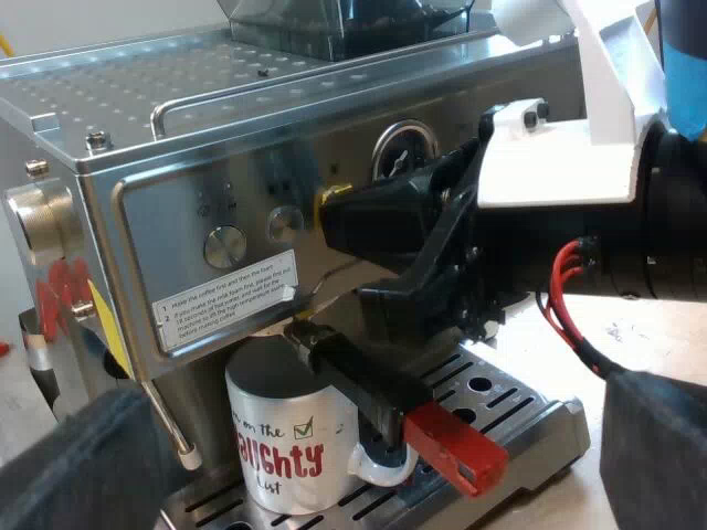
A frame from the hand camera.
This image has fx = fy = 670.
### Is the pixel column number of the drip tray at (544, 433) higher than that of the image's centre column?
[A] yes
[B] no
A

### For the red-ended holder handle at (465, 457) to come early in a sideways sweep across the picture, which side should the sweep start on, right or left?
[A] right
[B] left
A

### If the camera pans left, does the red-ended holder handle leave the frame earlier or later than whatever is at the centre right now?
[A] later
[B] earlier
B

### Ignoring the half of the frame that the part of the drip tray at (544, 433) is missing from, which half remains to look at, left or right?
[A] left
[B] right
B

